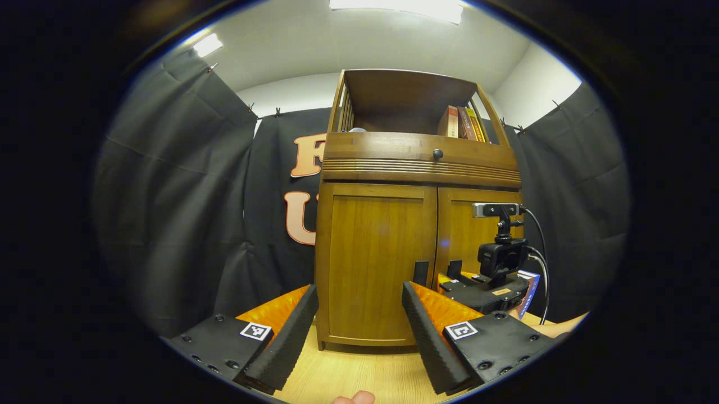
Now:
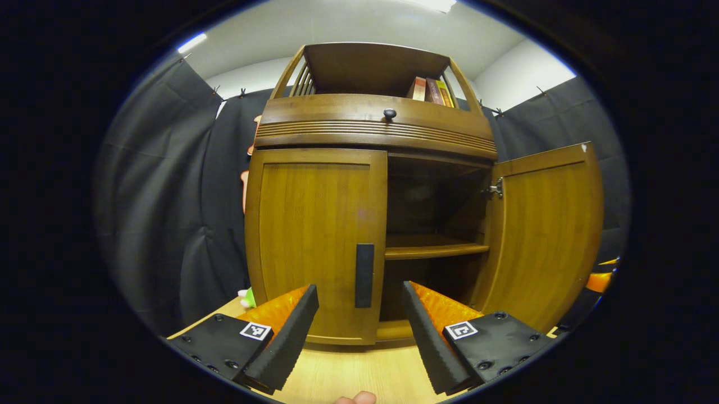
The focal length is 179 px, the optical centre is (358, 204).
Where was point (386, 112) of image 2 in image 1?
[434, 152]
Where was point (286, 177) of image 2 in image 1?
[355, 208]
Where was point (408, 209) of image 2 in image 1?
hidden
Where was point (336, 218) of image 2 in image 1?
[397, 242]
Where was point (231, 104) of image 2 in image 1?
[267, 123]
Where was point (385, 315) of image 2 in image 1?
hidden
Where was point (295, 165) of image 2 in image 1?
[362, 198]
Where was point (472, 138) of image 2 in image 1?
[502, 171]
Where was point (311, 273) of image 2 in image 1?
[373, 286]
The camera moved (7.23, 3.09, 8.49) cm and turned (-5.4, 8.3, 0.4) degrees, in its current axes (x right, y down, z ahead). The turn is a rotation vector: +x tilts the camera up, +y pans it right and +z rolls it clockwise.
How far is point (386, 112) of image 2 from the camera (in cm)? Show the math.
In image 1: (434, 152)
Lens distortion: too large to triangulate
Depth: about 32.0 cm
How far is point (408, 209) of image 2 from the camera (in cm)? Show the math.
In image 1: hidden, so can't triangulate
Depth: about 67.7 cm
